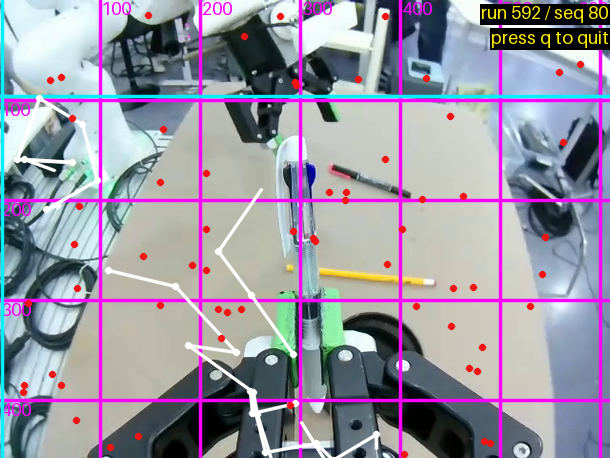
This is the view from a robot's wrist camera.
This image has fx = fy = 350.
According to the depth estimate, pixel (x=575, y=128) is 156.3 centimetres from the camera.
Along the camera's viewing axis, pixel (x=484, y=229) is 46.7 centimetres out.
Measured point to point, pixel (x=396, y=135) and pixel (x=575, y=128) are 182.6 centimetres apart.
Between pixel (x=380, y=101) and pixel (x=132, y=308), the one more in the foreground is pixel (x=132, y=308).
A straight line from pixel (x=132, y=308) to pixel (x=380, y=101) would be 58.1 centimetres long.
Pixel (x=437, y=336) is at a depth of 37.0 centimetres.
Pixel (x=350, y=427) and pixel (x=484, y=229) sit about 47.2 centimetres from each other.
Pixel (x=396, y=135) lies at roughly 58.9 centimetres from the camera.
